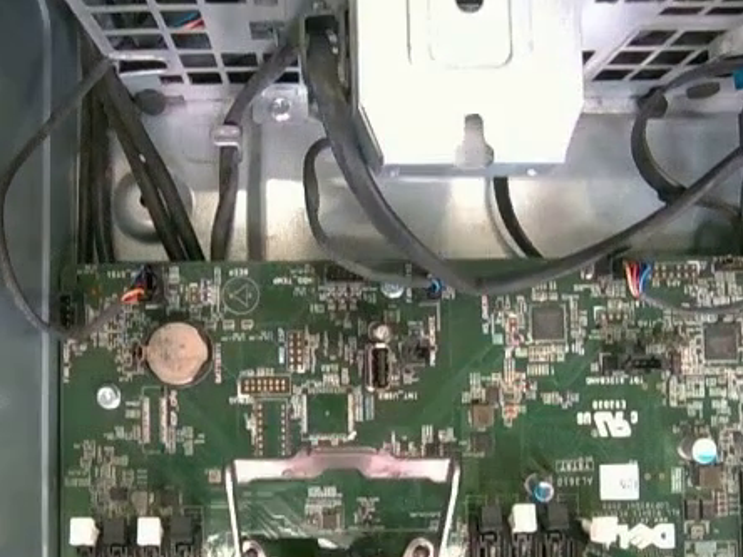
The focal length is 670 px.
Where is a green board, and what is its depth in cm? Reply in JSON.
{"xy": [302, 368], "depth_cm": 21.9}
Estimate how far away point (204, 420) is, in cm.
21.8
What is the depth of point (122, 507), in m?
0.217
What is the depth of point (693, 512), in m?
0.216
